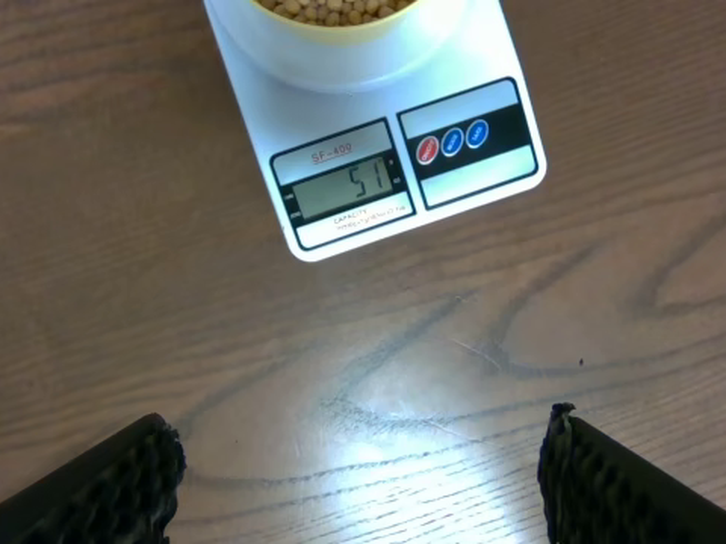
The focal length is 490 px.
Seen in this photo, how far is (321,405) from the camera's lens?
0.291 meters

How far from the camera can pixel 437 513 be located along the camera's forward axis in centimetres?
29.3

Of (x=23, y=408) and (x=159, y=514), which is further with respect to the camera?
(x=23, y=408)

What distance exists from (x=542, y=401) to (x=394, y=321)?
0.101 m

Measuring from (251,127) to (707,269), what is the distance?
0.277m

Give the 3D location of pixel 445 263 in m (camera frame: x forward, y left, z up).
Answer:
(0.289, -0.048, 0.005)

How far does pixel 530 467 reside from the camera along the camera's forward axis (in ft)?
0.960

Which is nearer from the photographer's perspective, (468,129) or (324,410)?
(468,129)

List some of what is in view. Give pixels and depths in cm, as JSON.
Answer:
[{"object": "bowl", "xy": [327, 44], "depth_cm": 22.3}, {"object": "scale", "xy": [253, 105], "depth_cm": 26.2}]

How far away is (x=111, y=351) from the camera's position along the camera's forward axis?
0.950 ft

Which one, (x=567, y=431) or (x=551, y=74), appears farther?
(x=551, y=74)

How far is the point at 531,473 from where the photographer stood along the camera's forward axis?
0.961 feet

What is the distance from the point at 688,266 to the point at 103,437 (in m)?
0.364

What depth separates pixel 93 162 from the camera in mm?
286

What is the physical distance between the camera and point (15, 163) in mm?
286

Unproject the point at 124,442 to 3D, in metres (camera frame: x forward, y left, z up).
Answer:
(0.081, 0.039, -0.028)

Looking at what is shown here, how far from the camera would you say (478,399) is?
292 millimetres

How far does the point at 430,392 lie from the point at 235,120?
197 mm
